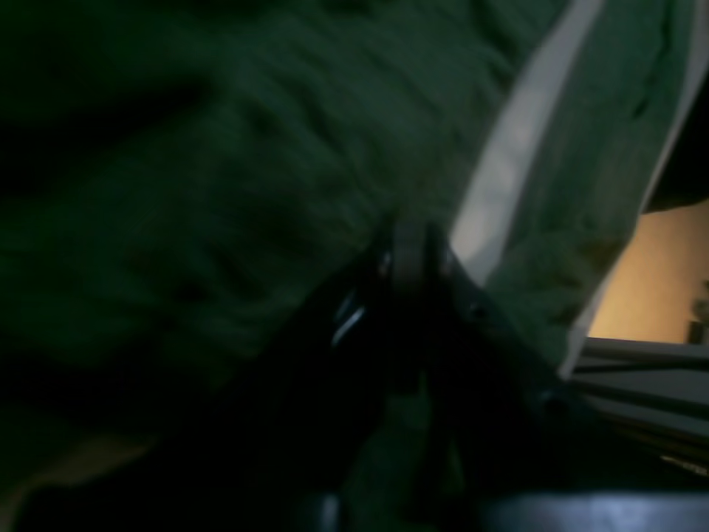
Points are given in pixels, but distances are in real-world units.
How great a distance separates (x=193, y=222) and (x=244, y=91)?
0.05 metres

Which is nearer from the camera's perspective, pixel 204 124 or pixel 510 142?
pixel 204 124

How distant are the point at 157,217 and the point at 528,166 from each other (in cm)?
16.3

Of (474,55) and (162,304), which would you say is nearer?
(162,304)

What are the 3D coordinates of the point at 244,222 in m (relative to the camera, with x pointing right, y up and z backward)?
(-0.034, 0.014, -0.135)

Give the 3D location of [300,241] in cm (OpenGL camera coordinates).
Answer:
(-1.8, 0.8, -14.3)

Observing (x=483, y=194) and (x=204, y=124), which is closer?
(x=204, y=124)

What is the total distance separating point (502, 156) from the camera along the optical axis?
18.8cm

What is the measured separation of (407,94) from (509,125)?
60 mm

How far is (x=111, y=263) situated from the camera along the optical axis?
0.12 meters

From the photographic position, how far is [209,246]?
5.12 inches

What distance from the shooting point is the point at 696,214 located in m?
1.78

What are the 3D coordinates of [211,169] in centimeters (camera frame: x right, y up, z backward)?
(-4.4, 3.0, -13.2)

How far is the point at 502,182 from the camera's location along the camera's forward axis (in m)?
0.19

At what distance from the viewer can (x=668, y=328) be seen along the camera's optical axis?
1.63 m

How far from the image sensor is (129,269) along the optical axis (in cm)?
12.2

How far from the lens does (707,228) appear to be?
1.82 metres

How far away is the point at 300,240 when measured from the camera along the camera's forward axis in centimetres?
14.3

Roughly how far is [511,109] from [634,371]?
0.19 m

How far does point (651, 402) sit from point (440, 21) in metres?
0.25
